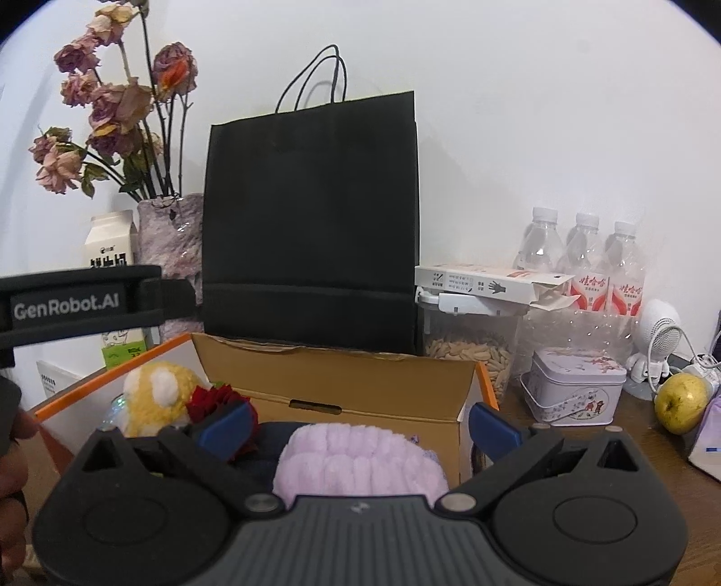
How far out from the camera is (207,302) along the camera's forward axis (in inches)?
14.72

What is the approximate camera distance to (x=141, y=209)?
1.118 ft

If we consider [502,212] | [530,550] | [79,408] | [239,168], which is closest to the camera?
[530,550]

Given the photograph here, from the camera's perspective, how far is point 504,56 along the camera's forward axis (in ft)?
1.02

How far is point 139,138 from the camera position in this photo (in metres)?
0.28

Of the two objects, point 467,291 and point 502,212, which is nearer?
point 467,291

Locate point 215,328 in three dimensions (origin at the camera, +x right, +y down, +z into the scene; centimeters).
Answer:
(-17.7, 0.4, 38.0)

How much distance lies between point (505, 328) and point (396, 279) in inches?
4.75

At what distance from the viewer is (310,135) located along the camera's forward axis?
0.981 feet

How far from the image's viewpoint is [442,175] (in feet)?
1.26

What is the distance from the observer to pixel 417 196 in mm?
285

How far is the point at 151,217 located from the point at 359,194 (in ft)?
0.86

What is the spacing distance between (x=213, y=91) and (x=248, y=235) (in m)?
0.31

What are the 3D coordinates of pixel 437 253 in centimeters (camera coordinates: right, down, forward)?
(9.7, -9.2, 41.3)

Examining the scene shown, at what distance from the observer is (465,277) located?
30.4 cm

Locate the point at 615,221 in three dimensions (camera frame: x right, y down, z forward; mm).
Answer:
(344, -140, 341)

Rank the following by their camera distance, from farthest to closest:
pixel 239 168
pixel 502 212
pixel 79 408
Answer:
pixel 502 212 > pixel 239 168 > pixel 79 408

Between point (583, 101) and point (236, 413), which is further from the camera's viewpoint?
point (583, 101)

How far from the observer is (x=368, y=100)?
270 millimetres

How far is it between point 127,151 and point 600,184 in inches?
23.47

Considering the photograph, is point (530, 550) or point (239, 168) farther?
point (239, 168)

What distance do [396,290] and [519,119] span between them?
28.9cm

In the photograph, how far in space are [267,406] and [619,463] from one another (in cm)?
33.1
